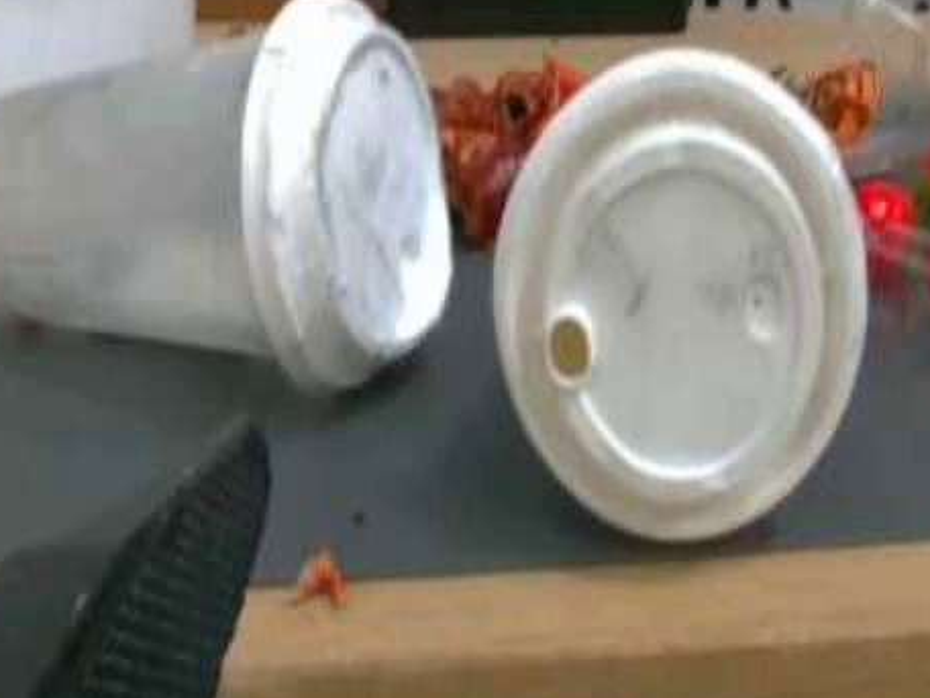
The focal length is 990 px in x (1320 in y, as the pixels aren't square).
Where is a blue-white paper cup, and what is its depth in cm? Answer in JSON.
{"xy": [682, 286], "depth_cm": 22.7}
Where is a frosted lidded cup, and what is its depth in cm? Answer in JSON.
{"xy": [186, 194], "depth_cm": 27.0}
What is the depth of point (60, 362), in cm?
32.5
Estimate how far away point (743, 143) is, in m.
0.22
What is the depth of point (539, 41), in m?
0.73
